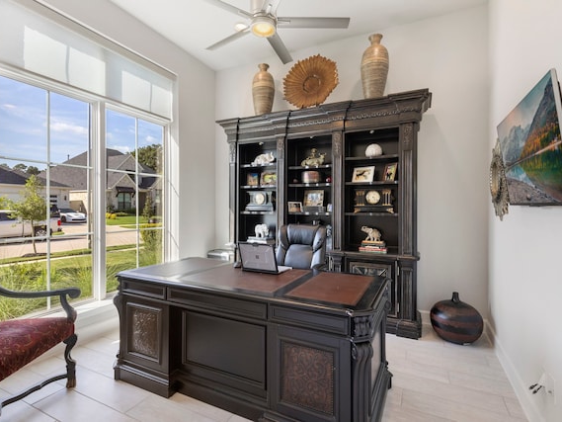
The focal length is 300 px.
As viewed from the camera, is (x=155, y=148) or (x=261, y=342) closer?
(x=261, y=342)

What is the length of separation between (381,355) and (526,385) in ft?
3.08

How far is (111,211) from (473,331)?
3.99 meters

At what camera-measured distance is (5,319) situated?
2569 millimetres

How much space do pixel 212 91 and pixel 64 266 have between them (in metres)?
3.27

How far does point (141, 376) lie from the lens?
2185mm

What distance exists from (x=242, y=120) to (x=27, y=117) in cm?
230

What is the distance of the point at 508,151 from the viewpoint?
6.82 ft

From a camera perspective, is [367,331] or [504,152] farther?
[504,152]

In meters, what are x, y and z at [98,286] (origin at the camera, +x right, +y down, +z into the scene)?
(-2.04, 0.84, 3.26)

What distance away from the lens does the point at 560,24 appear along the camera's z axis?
1567mm

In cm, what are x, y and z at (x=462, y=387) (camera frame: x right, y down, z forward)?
(136, 133, 224)

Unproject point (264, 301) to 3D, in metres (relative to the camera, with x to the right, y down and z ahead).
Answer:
(-0.10, 0.53, 1.73)

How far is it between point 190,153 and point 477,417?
4.15 metres

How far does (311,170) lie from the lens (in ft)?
12.9

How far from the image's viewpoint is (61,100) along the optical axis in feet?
9.55

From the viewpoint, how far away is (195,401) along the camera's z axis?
2040 mm

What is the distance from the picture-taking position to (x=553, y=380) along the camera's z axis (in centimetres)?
163

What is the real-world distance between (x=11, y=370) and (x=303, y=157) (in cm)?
350

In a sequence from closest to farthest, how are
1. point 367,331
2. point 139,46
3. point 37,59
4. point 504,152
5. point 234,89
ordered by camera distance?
1. point 367,331
2. point 504,152
3. point 37,59
4. point 139,46
5. point 234,89

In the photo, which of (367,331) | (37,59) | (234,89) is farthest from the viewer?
(234,89)

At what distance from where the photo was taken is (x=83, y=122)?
10.2 feet
